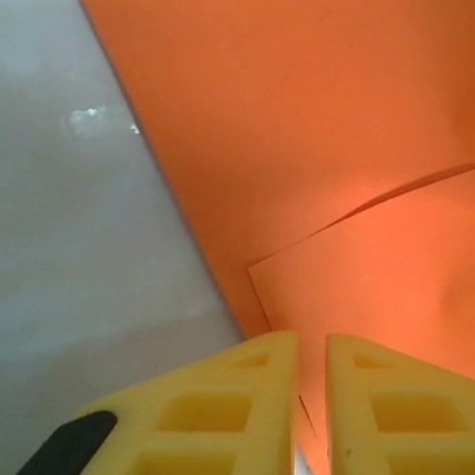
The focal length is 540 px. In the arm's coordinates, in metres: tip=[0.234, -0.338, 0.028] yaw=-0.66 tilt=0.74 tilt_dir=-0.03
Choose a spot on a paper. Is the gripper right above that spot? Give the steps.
Paper: at (401, 78)
Where the gripper would land: (277, 337)
Error right in the picture ≈ 0.026 m
Error up in the picture ≈ 0.051 m
Picture right, in the arm's axes = (cos(yaw), sin(yaw)) = (cos(-0.66), sin(-0.66)) = (0.790, -0.613)
Picture up, in the arm's axes = (-sin(yaw), cos(yaw)) = (0.613, 0.790)
Move = error right × picture right + error up × picture up = 0.026 × (0.790, -0.613) + 0.051 × (0.613, 0.790) = (0.052, 0.024) m
Goal = tip + move = (0.234, -0.338) + (0.052, 0.024) = (0.286, -0.314) m
Distance to move = √(0.052² + 0.024²) = 0.057 m
Lined up (within 0.02 m)? 0.057 ≥ 0.02, so no
